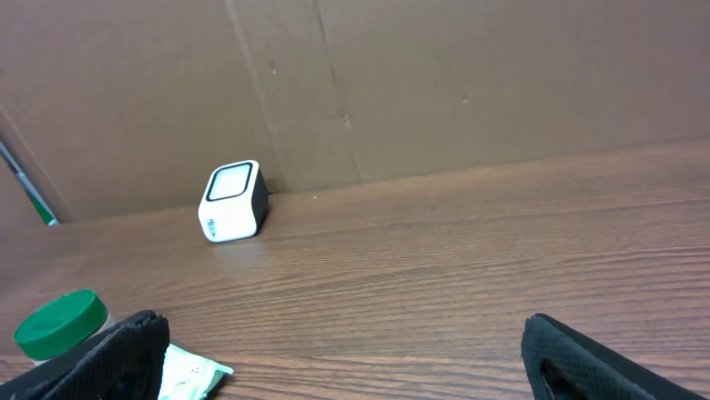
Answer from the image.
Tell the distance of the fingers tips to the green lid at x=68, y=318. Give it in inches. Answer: around 13.8 inches
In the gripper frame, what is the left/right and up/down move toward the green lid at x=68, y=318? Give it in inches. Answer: left: 10.2 inches and down: 6.4 inches
